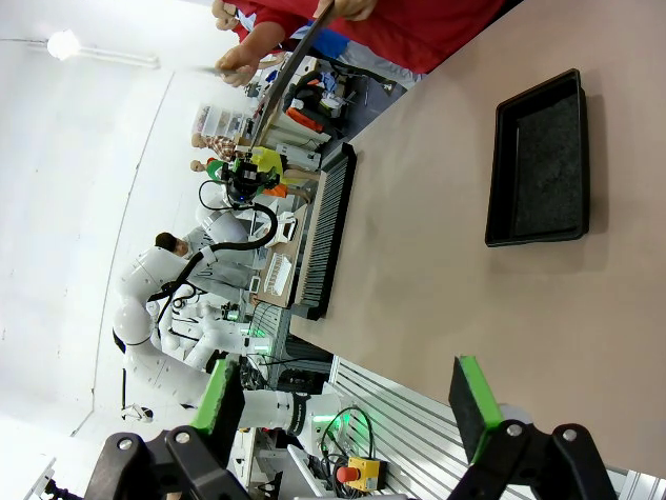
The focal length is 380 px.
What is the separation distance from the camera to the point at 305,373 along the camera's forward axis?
7.989 feet

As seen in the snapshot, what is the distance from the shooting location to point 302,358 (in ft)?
7.027

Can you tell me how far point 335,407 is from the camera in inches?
40.92

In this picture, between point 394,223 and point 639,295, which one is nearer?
point 639,295

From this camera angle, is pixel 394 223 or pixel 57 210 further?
pixel 57 210

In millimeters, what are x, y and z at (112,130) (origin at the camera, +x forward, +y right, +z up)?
(4756, -3263, 1792)

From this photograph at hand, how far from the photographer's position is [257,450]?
229.2 cm

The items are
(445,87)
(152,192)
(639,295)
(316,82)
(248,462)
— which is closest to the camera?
(639,295)

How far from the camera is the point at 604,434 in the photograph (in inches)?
9.22

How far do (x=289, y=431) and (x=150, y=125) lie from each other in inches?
211.91

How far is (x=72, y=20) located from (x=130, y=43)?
106.0cm

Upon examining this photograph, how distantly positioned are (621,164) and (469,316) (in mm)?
261

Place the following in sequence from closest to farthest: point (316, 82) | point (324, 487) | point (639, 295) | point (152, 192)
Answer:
point (639, 295)
point (324, 487)
point (316, 82)
point (152, 192)

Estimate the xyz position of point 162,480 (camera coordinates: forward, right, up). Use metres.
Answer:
(0.101, -0.057, -0.077)

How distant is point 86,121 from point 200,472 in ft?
19.908

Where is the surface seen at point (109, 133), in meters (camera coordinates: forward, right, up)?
(4.746, -3.289, 1.743)

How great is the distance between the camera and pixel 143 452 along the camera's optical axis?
0.098 m

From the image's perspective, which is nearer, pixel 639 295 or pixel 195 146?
pixel 639 295

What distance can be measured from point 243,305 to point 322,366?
1.436 metres

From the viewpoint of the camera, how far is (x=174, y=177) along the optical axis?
5.241 meters

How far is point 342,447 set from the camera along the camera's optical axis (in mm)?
959

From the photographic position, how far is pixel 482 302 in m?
0.438

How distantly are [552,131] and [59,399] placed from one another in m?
6.191
